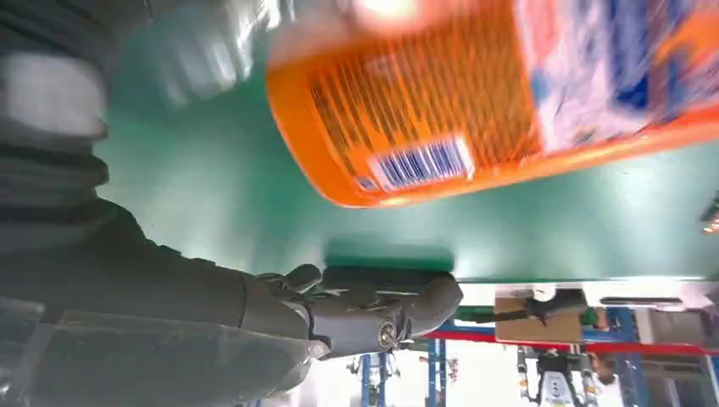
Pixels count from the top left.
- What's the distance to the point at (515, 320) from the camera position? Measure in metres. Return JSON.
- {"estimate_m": 1.074}
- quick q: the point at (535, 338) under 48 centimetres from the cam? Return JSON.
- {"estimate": false}
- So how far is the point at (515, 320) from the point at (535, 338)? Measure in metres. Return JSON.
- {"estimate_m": 0.068}
